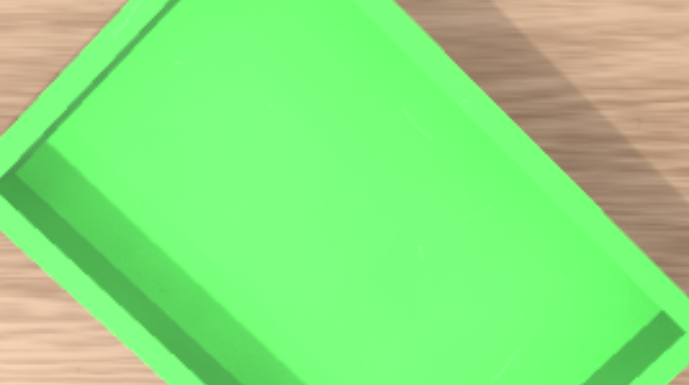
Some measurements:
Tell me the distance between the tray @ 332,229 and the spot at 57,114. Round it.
About 8 cm.
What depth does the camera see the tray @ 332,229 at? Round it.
I'd estimate 28 cm.
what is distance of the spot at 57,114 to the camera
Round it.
About 26 cm.
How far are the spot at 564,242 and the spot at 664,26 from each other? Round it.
That's roughly 6 cm.
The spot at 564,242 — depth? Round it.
28 cm or so.
